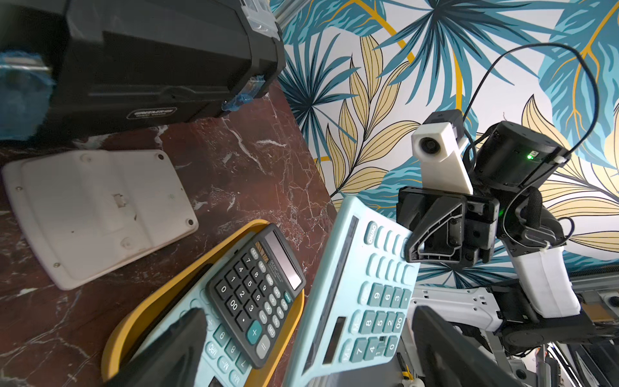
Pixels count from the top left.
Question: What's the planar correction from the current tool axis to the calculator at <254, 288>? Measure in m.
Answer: Go 0.07m to the left and 0.15m down.

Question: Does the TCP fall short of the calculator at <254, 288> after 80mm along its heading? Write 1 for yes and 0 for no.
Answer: 1

